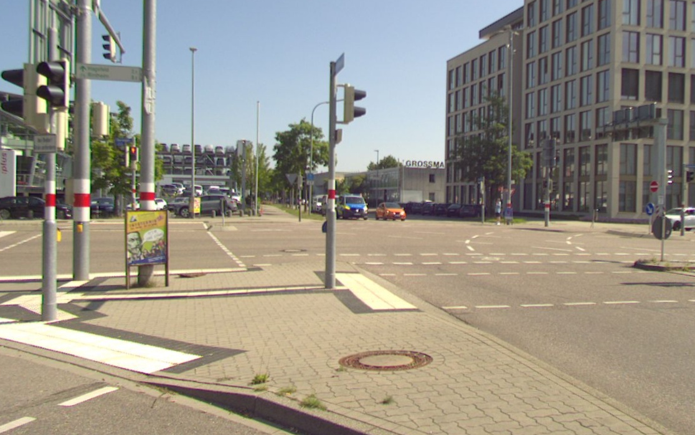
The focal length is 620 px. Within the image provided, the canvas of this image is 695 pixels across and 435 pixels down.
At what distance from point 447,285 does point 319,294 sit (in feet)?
8.45

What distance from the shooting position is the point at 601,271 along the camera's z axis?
1383cm

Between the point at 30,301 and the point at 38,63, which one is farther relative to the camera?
the point at 38,63

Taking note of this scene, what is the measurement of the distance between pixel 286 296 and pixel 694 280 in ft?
27.9

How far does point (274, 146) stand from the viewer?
54.0 metres

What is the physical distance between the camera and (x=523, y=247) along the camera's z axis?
21.0 metres

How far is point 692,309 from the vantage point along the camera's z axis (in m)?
8.69

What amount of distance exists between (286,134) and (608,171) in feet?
101

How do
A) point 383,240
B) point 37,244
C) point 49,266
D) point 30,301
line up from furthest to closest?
point 383,240
point 37,244
point 49,266
point 30,301

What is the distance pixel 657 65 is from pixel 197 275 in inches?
2339

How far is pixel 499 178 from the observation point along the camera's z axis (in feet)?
190

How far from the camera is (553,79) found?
68.4 metres

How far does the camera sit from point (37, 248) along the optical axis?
60.7 feet

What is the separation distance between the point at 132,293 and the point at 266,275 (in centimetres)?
265

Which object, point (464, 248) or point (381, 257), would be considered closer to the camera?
point (381, 257)

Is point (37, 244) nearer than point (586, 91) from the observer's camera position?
Yes

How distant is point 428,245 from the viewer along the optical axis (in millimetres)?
20974

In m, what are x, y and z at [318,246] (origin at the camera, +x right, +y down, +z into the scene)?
(-0.90, 0.88, 19.70)

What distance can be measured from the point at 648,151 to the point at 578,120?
7534 mm

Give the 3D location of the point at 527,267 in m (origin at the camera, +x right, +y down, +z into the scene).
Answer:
(4.32, 1.15, 14.77)

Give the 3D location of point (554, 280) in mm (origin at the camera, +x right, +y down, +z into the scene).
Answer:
(3969, 1175, 11772)

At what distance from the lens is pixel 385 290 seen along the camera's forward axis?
1011cm

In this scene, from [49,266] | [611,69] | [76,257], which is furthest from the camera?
[611,69]
